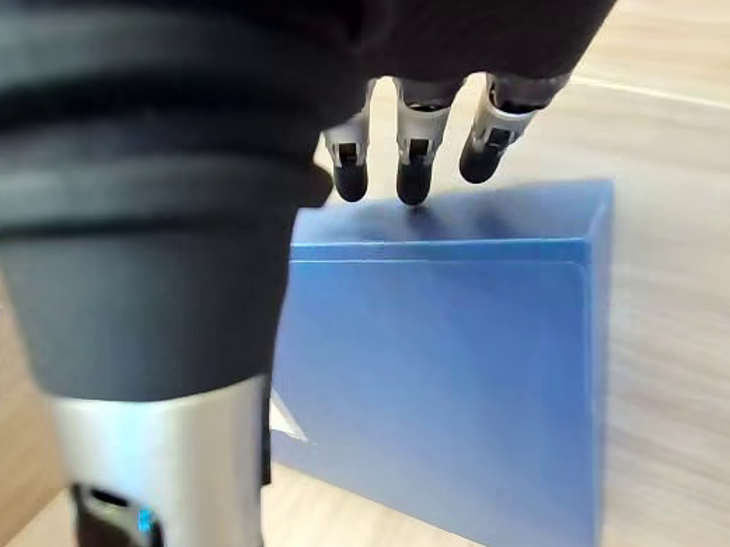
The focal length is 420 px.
- camera to the spot at pixel (512, 28) distance pls
A. 15.0 cm B. 6.7 cm C. 10.0 cm D. 4.5 cm
- B. 6.7 cm
- At what distance from the camera does the spot at pixel (436, 281) appear?
A. 14.0 cm B. 9.5 cm
- A. 14.0 cm
- Say the depth of the spot at pixel (545, 25).
A. 6.7 cm B. 3.2 cm
- A. 6.7 cm
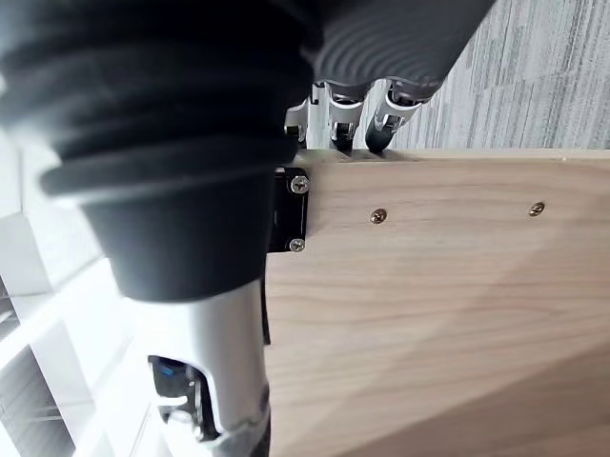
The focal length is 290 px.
- camera to the spot at pixel (383, 172) distance pls
A. 30.5 cm B. 8.1 cm C. 15.7 cm D. 4.1 cm
- C. 15.7 cm
- At what distance from the camera does the spot at pixel (262, 69) appear?
A. 3.9 cm B. 6.2 cm
- B. 6.2 cm
- Say the depth of the spot at pixel (424, 44).
A. 4.8 cm B. 7.5 cm
- B. 7.5 cm
